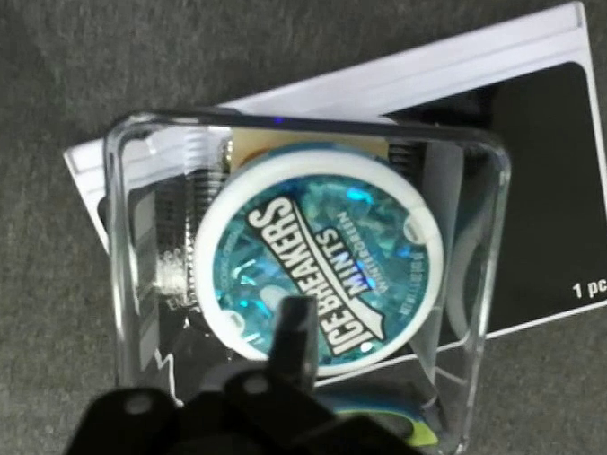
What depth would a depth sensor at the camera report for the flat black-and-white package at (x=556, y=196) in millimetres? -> 264 mm
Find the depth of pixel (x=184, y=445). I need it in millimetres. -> 110 mm
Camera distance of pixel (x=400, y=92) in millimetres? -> 253 mm
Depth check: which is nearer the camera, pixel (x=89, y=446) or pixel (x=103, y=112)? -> Pixel (x=89, y=446)
